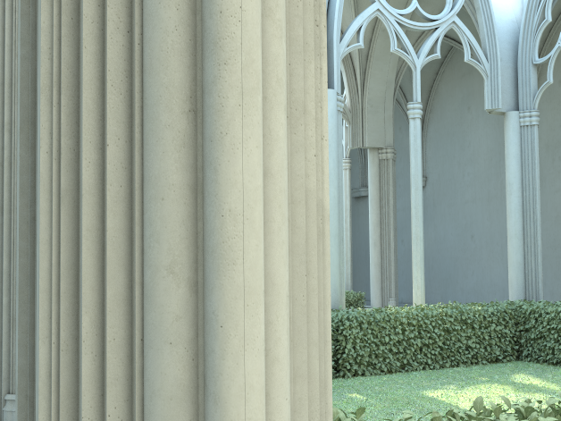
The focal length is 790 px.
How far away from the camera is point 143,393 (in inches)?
66.5

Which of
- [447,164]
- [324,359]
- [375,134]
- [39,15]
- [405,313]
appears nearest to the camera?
[39,15]

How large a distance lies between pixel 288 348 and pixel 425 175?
21760mm

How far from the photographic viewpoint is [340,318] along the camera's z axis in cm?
1048

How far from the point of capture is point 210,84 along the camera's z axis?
1.66m

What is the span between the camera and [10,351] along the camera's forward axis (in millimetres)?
5127

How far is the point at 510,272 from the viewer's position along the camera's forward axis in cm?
1290

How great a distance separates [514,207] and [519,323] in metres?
2.10

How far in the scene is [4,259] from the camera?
5158 millimetres

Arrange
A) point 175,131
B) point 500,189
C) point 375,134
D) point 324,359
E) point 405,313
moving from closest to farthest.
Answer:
point 175,131
point 324,359
point 405,313
point 375,134
point 500,189

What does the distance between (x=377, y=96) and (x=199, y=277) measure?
15806 millimetres

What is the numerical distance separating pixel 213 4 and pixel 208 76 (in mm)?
150

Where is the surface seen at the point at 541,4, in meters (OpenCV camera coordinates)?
(4.29, -3.40, 12.73)

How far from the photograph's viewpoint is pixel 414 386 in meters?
9.36

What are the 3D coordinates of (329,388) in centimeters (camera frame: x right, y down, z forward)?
(12, 45, 201)

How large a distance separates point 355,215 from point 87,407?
83.4ft

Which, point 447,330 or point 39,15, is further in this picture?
point 447,330

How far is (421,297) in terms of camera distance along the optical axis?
1205cm

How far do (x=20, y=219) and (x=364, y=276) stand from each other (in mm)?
24511

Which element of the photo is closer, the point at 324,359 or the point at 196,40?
the point at 196,40

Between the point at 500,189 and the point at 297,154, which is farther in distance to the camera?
the point at 500,189

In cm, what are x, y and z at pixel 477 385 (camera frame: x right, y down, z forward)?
(237, 211, 937)

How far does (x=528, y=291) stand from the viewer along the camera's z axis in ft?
42.0
